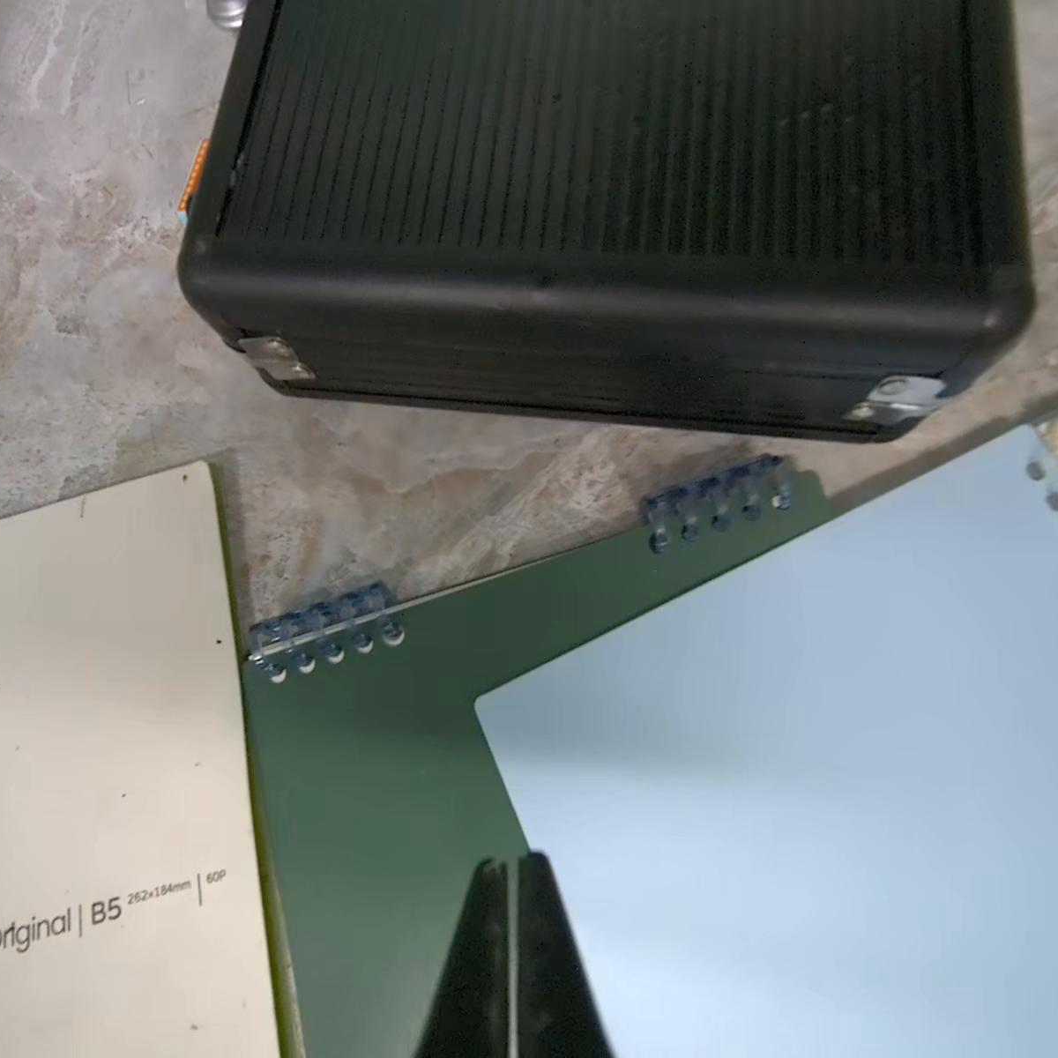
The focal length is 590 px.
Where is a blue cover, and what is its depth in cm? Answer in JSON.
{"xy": [884, 806], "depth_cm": 16.2}
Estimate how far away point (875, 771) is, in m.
0.164
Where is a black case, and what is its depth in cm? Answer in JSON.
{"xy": [620, 211], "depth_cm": 14.3}
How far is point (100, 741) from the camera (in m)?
0.188
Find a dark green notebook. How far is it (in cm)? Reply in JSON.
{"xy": [384, 806], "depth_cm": 17.5}
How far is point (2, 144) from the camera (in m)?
0.255
